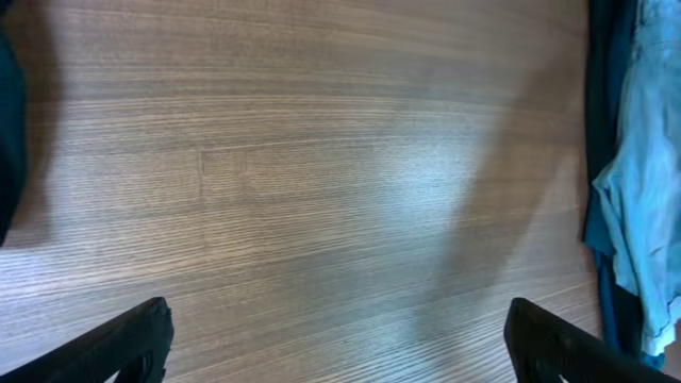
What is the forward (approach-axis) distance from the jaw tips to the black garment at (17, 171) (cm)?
roughly 13.1 cm

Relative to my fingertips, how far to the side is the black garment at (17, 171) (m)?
0.207 m to the left

